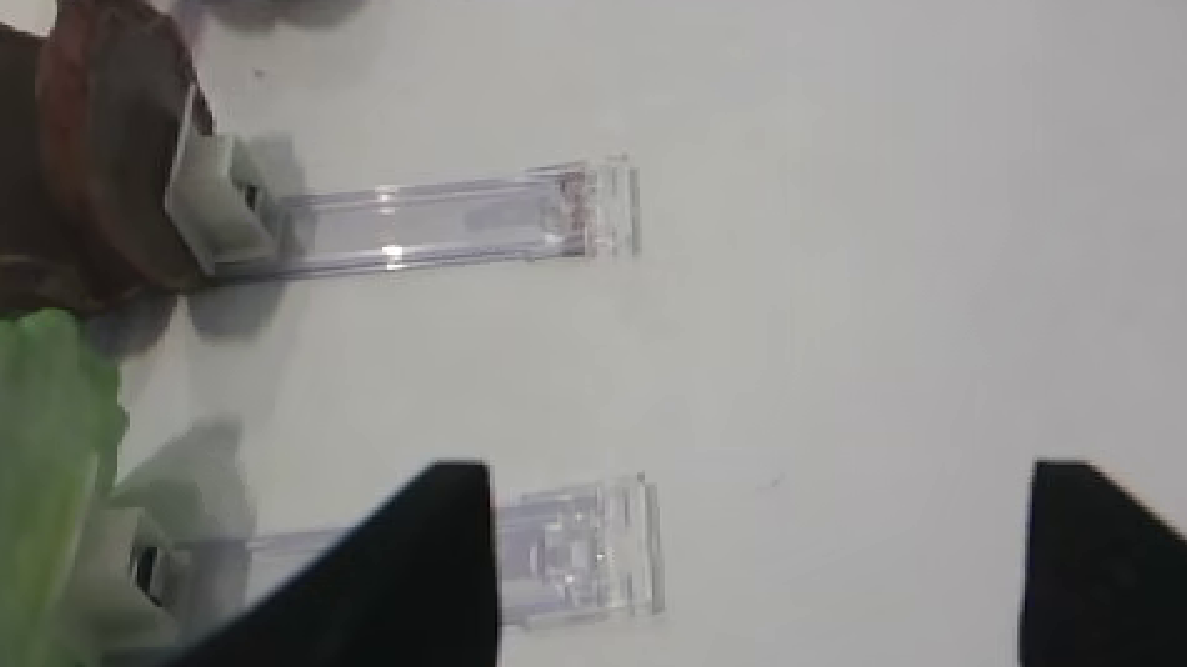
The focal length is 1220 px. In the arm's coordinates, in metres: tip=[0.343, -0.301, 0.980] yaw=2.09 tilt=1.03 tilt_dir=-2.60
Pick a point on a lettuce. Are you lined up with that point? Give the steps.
Lettuce: at (31, 480)
Spot straight below the gripper: below the picture
Gap right in the picture ≈ -0.178 m
Gap up in the picture ≈ 0.087 m
Picture right, in the arm's axes = (cos(yaw), sin(yaw)) = (cos(2.09), sin(2.09)) = (-0.496, 0.868)
Picture up, in the arm's axes = (-sin(yaw), cos(yaw)) = (-0.868, -0.496)
Move = gap right × picture right + gap up × picture up = -0.178 × (-0.496, 0.868) + 0.087 × (-0.868, -0.496) = (0.013, -0.198) m
Target = tip + move = (0.343, -0.301) + (0.013, -0.198) = (0.356, -0.499) m
Length of the move = √(0.013² + (-0.198)²) = 0.198 m
Lined up (within 0.02 m)? 0.198 ≥ 0.02, so no
